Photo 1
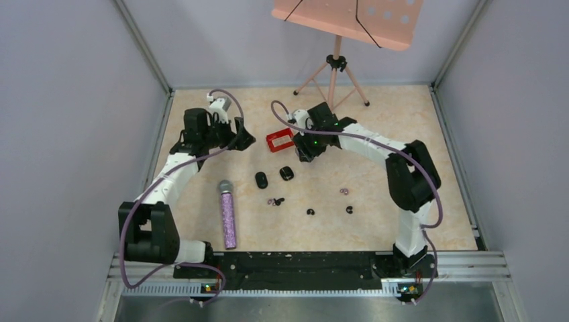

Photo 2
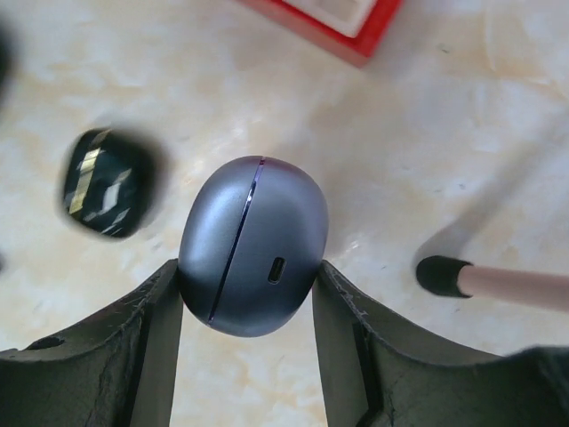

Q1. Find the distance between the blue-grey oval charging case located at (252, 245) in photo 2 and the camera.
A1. ~12.0 centimetres.

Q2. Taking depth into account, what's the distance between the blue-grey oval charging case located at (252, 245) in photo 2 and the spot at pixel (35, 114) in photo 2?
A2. ~15.7 centimetres.

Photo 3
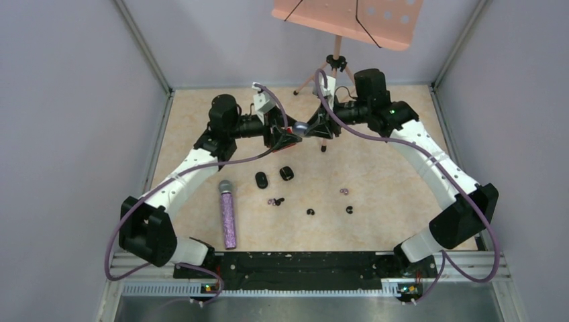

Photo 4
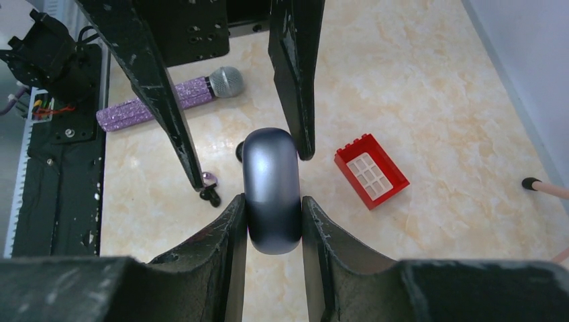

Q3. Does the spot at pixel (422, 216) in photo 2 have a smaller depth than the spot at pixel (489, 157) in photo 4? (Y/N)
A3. Y.

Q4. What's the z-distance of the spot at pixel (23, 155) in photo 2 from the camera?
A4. ~20.1 centimetres.

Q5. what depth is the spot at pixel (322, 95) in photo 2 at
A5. ~18.8 centimetres.

